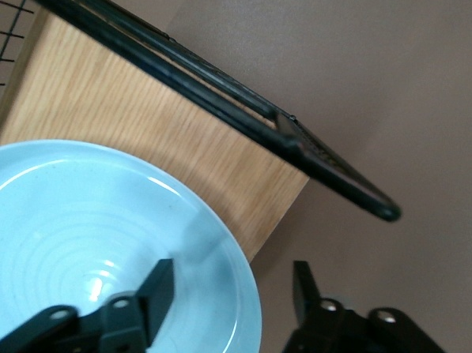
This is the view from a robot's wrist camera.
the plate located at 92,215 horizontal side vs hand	left
